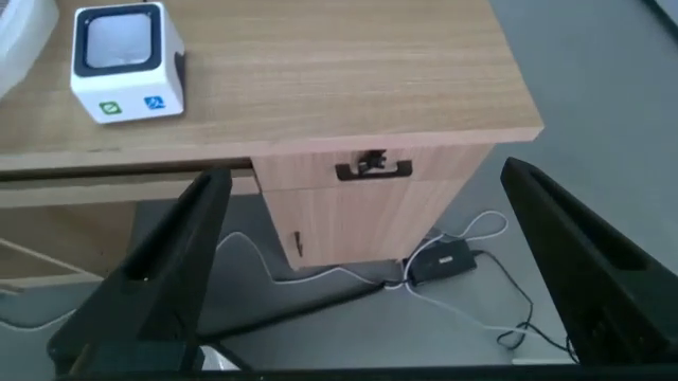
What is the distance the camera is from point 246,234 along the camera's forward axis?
1094 mm

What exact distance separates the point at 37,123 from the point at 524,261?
1289 millimetres

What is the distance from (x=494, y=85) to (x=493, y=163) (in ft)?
3.062

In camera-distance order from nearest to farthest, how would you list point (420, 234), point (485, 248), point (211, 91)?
point (211, 91) → point (420, 234) → point (485, 248)

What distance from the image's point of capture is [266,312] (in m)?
1.013

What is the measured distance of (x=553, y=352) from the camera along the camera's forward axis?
1.055m

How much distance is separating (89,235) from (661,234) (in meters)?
1.855

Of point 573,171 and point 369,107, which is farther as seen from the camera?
point 573,171

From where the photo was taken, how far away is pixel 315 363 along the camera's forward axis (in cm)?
100.4

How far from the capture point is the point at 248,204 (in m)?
1.135

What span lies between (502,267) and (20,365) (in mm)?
1412

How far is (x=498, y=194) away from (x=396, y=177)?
0.880 m

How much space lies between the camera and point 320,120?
421 mm

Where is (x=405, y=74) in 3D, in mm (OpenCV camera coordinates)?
(89, -153, 458)

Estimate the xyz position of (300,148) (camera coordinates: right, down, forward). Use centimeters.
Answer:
(-4.6, -5.0, 42.5)

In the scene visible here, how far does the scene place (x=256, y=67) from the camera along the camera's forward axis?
0.448m

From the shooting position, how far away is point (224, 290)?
102.4 cm

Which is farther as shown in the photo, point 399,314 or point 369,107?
point 399,314

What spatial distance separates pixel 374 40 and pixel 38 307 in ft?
3.661

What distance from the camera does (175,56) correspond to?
0.407 meters

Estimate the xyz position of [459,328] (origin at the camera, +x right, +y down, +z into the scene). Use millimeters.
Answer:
(375, 430, 1064)

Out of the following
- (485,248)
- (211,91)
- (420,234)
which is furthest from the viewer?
(485,248)
